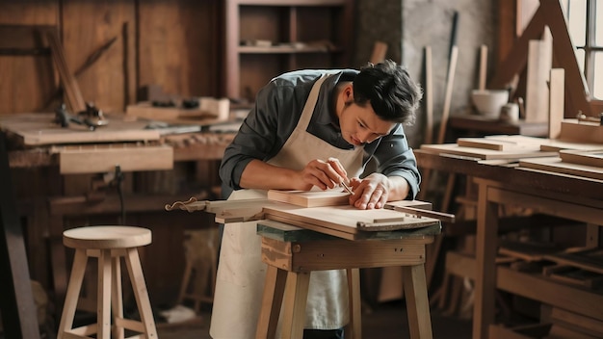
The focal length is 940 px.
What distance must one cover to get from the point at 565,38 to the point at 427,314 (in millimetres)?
2440

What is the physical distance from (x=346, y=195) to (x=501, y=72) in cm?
293

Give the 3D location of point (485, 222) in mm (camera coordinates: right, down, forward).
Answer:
(870, 253, 4434)

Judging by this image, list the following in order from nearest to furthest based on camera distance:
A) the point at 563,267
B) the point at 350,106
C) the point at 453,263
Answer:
the point at 350,106
the point at 563,267
the point at 453,263

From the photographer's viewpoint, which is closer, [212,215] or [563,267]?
[563,267]

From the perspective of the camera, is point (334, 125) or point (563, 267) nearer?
point (334, 125)

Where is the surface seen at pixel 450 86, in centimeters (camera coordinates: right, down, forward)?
(93, -52, 585)

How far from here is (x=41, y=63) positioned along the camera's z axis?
18.5 ft

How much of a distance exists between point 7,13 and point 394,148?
3.03m

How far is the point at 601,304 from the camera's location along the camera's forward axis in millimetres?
4012

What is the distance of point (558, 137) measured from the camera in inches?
177

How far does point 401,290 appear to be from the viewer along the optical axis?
595cm

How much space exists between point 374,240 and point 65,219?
3.12 metres

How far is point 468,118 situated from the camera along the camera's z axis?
571 centimetres

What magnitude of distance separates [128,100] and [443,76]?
1.99 m

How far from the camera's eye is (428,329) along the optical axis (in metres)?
3.15

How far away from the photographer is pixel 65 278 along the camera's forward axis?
523 cm

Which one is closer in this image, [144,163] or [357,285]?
[357,285]

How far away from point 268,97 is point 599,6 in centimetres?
278

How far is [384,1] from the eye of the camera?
582cm

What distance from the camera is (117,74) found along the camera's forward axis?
5.86 m

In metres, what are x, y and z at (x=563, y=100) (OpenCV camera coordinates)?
(1.27, -0.33, 4.54)

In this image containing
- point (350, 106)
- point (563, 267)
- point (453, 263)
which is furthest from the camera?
point (453, 263)
